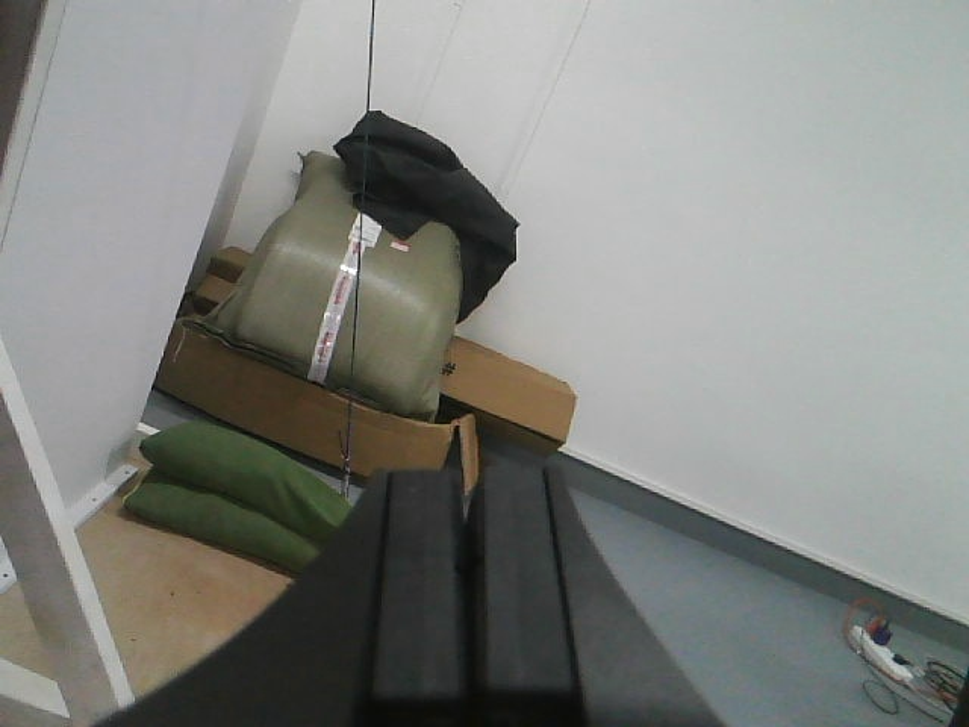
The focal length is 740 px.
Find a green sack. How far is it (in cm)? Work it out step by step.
Pixel: (220, 461)
Edge pixels: (234, 500), (261, 442)
Apparent span = √((261 - 234)² + (500 - 442)²) = 64 px
Physical span ≈ 12.8 cm
Depth = focal length · physical span / apparent span = 740 · 12.8 / 64 = 148.0 cm
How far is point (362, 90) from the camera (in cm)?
232.5
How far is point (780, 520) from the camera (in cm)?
257.3
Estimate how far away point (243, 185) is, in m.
2.429
